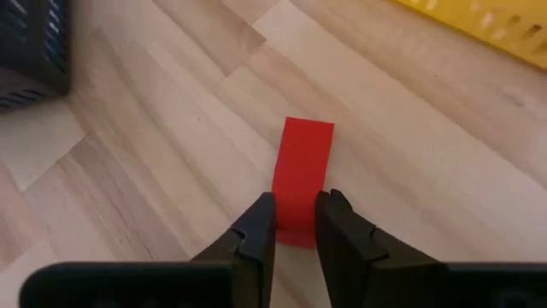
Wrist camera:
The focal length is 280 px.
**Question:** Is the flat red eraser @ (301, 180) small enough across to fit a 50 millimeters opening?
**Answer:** Yep

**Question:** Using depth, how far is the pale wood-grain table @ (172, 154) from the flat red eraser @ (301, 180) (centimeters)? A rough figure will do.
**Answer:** Approx. 6 centimeters

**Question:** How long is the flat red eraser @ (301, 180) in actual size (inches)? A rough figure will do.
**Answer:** Approx. 2 inches

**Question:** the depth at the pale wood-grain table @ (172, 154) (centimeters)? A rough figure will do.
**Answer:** Approx. 12 centimeters

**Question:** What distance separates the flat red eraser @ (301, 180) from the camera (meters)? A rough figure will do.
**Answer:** Approx. 0.11 meters

